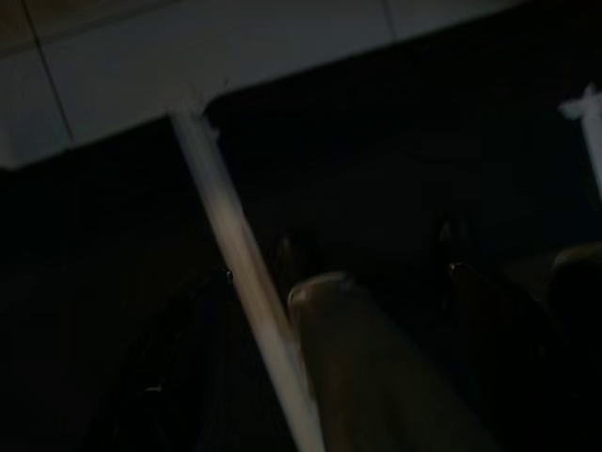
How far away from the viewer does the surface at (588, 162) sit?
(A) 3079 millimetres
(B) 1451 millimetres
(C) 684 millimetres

C

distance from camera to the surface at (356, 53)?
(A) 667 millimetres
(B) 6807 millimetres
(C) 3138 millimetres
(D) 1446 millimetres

A

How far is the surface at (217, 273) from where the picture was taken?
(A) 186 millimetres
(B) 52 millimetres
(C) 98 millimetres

C

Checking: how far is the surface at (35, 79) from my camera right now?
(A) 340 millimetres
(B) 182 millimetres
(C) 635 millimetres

C

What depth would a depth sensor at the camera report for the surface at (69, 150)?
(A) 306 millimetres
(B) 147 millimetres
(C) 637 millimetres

C

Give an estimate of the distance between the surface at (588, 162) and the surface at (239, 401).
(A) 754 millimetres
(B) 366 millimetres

A

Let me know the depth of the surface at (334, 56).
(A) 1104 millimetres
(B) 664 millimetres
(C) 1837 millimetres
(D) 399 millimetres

B

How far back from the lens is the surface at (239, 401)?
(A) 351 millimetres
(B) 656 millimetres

B

